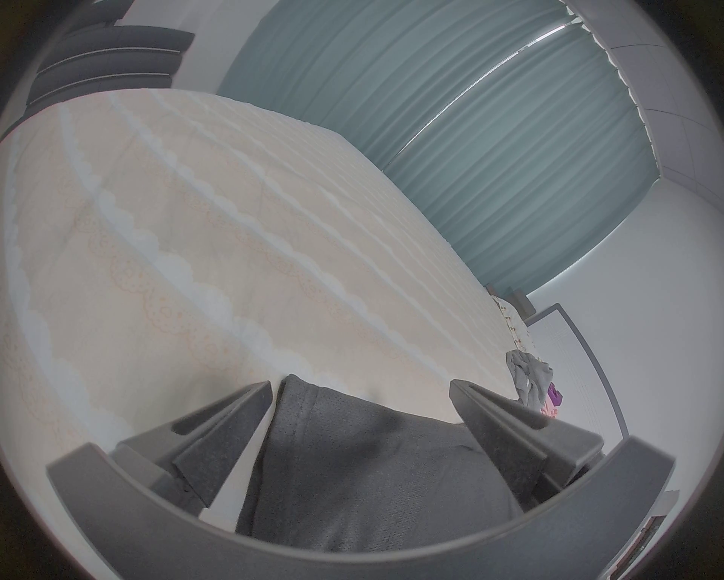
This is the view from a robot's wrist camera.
> Are the camera and point 213,307 less than 60 mm apart? Return a boolean.
False
> Which is closer: point 446,220, point 400,464?
Point 400,464.
> farther from camera: point 352,433 than point 458,170? Return a boolean.
False
